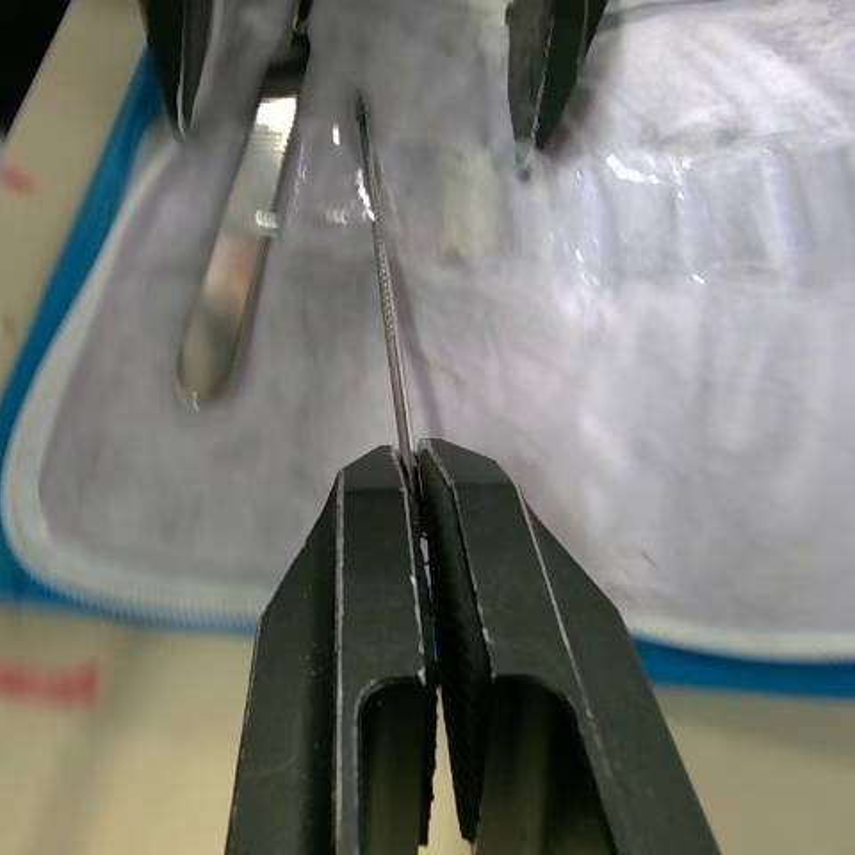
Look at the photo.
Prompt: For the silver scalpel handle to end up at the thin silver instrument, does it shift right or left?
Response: right

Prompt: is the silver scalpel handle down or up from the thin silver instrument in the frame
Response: down

